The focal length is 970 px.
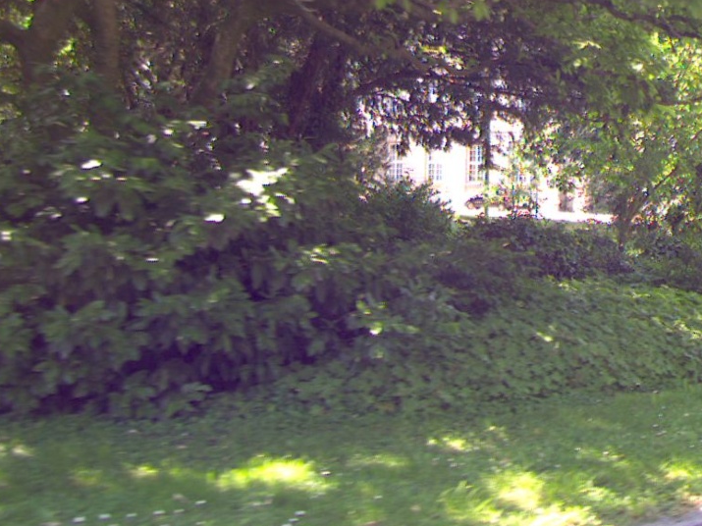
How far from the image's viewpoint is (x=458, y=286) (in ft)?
23.7

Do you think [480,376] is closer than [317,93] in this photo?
Yes

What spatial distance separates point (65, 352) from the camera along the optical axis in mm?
5800

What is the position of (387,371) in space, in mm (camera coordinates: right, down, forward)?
(239, 642, 6015)

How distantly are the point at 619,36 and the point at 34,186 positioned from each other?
577 centimetres

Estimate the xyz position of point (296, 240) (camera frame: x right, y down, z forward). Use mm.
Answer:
(-359, -149, 6841)

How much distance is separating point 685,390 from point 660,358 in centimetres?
50

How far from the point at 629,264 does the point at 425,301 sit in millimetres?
5387

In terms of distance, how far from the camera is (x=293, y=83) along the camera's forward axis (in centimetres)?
1325

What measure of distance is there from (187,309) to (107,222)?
0.88 meters

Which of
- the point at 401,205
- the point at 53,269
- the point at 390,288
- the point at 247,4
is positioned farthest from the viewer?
the point at 401,205

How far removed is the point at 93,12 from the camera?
31.8 ft

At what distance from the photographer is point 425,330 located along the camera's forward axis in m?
6.29

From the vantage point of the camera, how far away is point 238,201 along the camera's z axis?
5.87m

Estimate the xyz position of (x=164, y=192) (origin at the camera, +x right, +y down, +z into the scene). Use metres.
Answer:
(-1.09, -0.41, 5.99)

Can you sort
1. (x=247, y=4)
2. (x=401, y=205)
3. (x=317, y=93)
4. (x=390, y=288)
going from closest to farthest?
(x=390, y=288) < (x=247, y=4) < (x=317, y=93) < (x=401, y=205)

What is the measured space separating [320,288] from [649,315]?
2.74m

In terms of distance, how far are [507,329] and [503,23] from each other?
14.8 feet

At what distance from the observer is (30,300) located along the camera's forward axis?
574 cm

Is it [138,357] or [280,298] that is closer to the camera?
[280,298]

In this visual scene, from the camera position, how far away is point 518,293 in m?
8.54

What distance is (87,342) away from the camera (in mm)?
5477

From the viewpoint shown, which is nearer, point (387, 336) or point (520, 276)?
point (387, 336)
